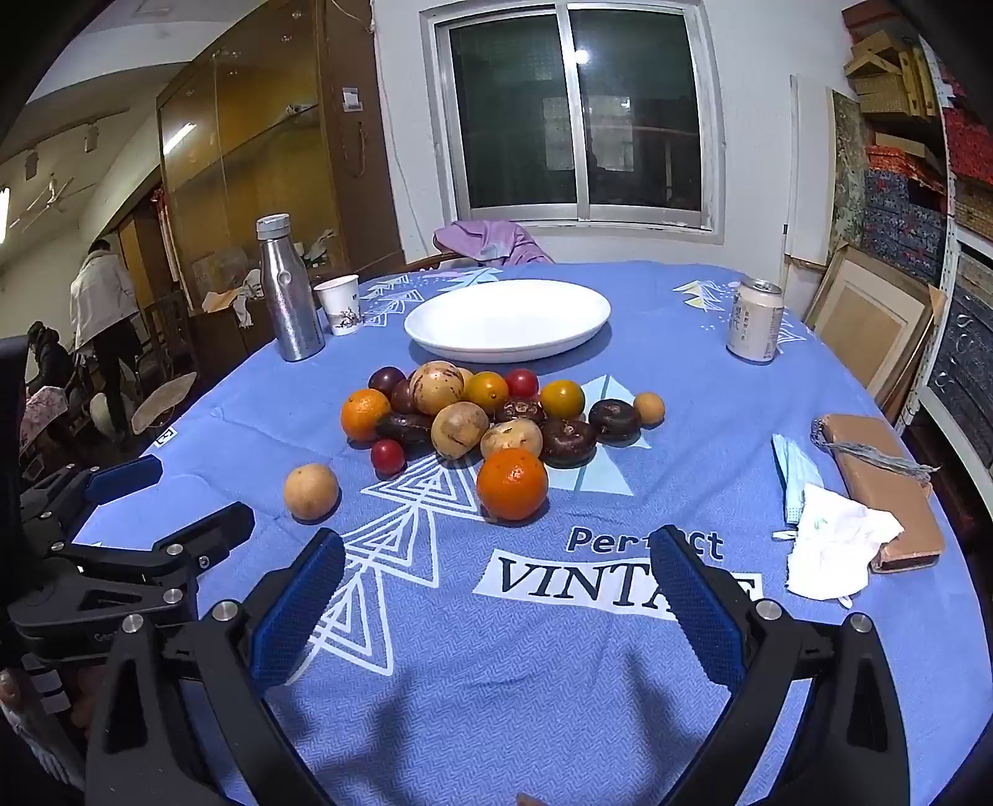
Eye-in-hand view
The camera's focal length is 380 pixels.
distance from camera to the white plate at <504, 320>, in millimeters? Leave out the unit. 511
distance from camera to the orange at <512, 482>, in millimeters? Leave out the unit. 229
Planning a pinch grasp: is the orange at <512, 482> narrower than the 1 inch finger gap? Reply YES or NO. NO.
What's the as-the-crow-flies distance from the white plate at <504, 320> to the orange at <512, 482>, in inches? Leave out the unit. 13
